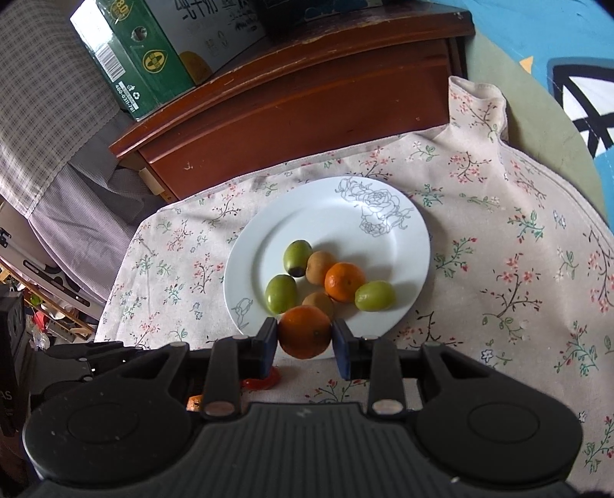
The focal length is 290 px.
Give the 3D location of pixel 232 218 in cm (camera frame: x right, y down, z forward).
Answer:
(-9.7, -5.4, 37.6)

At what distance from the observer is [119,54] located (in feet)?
0.707

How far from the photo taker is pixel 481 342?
17.2 cm

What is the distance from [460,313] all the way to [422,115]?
0.243 meters

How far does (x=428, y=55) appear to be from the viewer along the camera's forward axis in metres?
0.234

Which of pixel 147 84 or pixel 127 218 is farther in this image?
pixel 127 218

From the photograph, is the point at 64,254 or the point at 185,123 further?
the point at 64,254

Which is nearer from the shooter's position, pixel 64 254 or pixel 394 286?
pixel 394 286

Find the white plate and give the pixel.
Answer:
(406, 226)

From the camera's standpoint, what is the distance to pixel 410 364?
0.085m

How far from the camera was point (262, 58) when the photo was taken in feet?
0.785

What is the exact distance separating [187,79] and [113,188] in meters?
0.372

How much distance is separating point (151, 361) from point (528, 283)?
258 millimetres

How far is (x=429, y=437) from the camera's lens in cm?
4.5

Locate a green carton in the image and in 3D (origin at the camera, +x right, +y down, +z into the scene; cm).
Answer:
[130, 50], at (-19.9, -23.7, 21.4)

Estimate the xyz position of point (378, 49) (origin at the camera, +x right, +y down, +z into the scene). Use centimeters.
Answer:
(7.9, -22.2, 23.6)

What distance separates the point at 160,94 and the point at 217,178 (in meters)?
0.154

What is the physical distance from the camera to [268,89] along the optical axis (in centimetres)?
28.2

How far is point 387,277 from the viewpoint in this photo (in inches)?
9.24
